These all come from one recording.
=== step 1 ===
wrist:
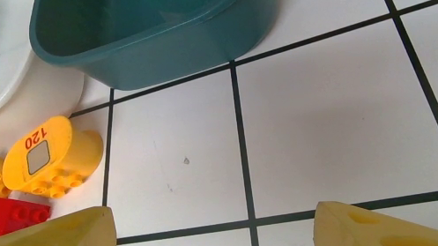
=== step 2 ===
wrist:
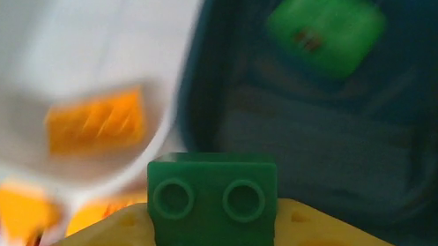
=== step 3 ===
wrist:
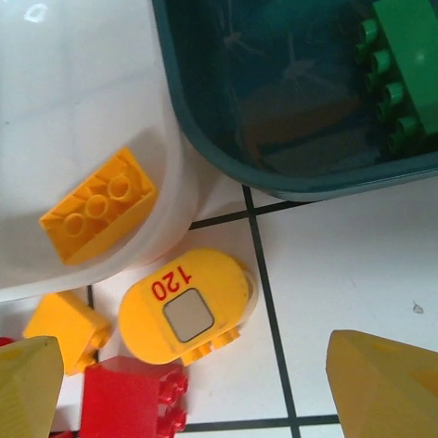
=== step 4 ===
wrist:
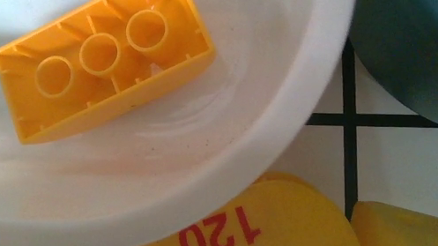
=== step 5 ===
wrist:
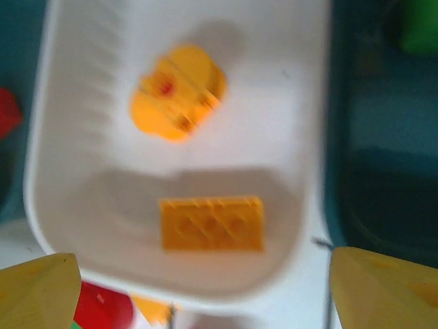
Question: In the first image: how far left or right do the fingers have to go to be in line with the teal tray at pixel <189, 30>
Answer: 1.1 cm left.

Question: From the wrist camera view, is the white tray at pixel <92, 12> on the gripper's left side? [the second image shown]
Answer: Yes.

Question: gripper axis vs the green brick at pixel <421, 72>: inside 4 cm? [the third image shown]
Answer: No.

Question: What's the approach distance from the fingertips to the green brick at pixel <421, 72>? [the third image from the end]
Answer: Around 8.6 cm.

